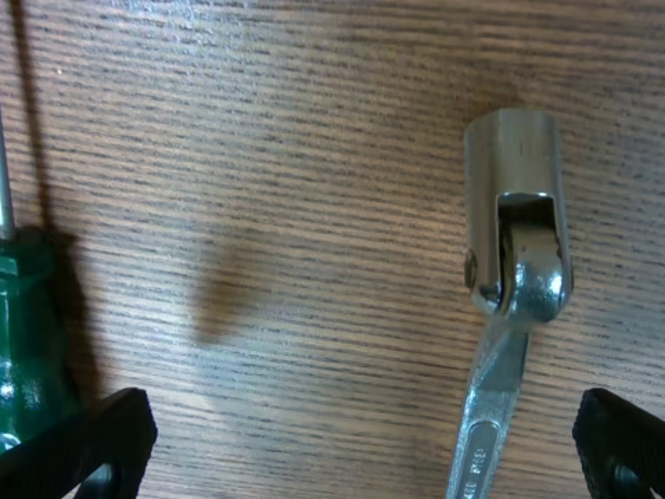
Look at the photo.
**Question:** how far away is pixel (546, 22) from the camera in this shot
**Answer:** I'd say 0.078 m.

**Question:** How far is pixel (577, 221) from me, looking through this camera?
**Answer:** Approximately 0.092 m.

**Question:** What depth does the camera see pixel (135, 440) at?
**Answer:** Its depth is about 0.092 m.

